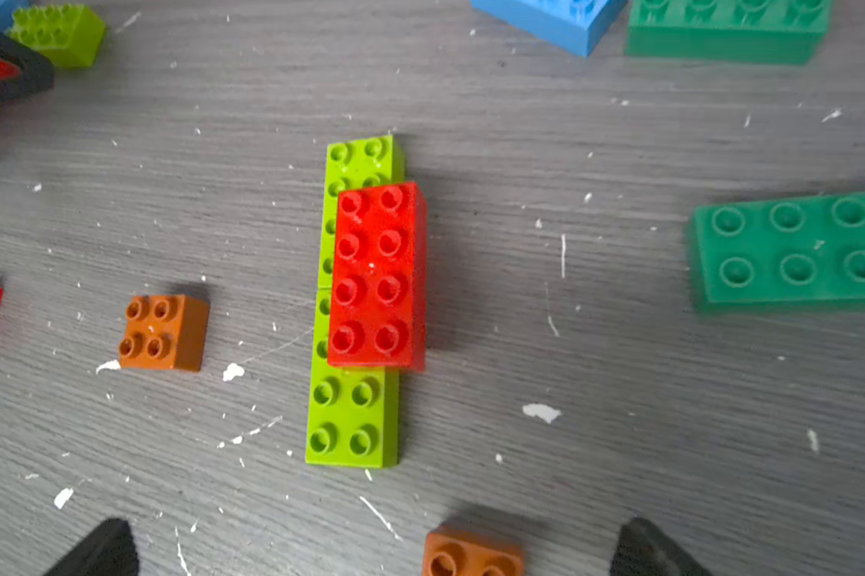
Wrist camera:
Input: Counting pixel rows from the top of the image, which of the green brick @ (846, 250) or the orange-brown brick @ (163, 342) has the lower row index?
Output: the green brick
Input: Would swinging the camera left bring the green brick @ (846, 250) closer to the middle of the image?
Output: no
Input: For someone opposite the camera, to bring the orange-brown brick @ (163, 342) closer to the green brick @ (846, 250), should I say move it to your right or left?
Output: left
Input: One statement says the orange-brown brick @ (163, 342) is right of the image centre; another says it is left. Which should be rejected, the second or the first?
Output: the first
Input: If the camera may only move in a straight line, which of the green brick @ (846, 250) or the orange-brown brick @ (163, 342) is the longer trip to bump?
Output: the orange-brown brick
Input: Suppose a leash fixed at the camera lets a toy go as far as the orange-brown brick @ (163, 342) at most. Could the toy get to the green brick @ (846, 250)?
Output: yes
